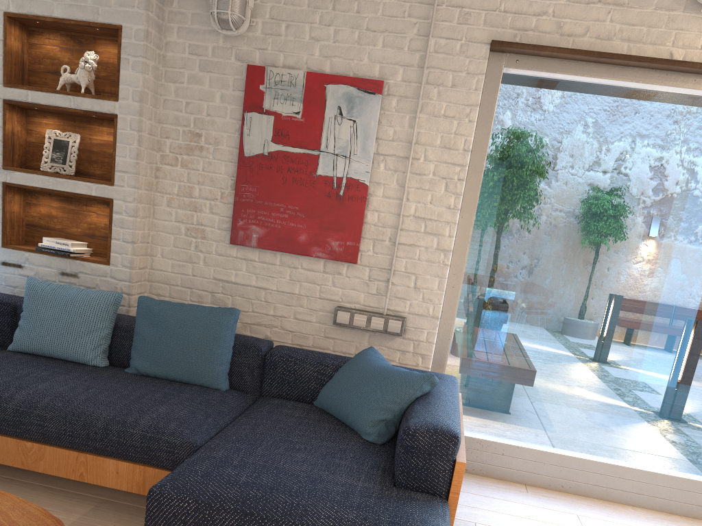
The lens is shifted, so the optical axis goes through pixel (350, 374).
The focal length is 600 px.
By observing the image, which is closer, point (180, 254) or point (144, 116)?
point (144, 116)

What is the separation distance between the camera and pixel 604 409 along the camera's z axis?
3.41 metres

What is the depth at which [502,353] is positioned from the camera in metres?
3.43

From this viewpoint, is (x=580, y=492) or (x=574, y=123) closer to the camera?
(x=574, y=123)

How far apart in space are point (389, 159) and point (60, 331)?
193 centimetres

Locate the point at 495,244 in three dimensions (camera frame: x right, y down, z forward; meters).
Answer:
(0.80, -0.72, 3.31)

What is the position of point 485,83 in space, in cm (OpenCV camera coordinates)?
(69, -151, 309)

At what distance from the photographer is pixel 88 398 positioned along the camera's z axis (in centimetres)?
259

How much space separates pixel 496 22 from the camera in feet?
9.82

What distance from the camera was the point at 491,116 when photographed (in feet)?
10.2

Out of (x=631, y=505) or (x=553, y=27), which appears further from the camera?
(x=631, y=505)

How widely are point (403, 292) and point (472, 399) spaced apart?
76 centimetres

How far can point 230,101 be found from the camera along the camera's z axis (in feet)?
10.8

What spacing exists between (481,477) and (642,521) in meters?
0.88

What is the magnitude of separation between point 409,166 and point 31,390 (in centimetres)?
215

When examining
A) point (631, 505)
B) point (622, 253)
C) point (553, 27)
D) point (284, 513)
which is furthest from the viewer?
point (631, 505)

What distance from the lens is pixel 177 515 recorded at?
1.94 meters

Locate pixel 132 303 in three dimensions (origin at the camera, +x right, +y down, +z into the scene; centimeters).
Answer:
(-127, -41, 347)

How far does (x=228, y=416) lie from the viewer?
2.78m

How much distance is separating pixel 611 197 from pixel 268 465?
233cm

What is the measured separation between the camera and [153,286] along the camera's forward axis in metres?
3.58

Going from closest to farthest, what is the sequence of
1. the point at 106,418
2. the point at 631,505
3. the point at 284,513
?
the point at 284,513
the point at 106,418
the point at 631,505

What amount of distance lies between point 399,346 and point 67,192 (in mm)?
2065
